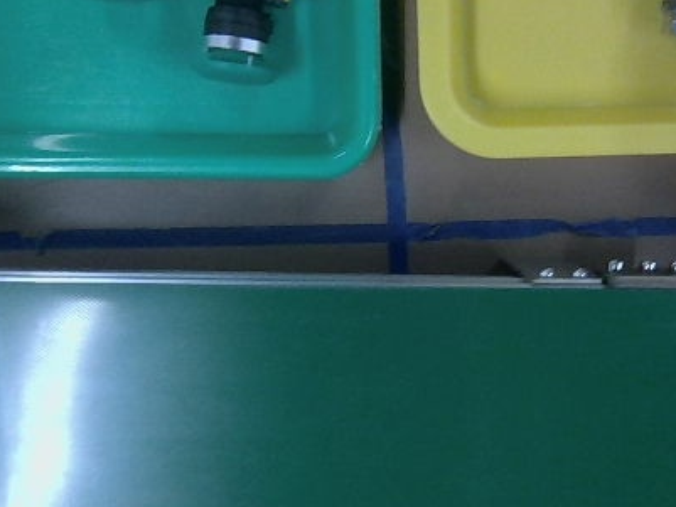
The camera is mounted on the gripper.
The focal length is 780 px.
[request] Give the 3D distance separating the surface at (405,260) and the surface at (454,113).
[reply] 8.3 cm
[request] distance camera the surface at (538,209)
[reply] 39.9 cm
[request] Find the depth of the surface at (125,219).
[reply] 41.0 cm
[request] Work out how far the surface at (364,96) is from the camera's viewpoint.
[reply] 37.0 cm
[request] closer to camera: the surface at (203,364) or the surface at (405,260)?
[reply] The surface at (203,364)
[request] Find the distance between the surface at (617,359) and the camera.
[reply] 34.0 cm
[request] Depth estimate for the surface at (454,113), please.
[reply] 36.3 cm
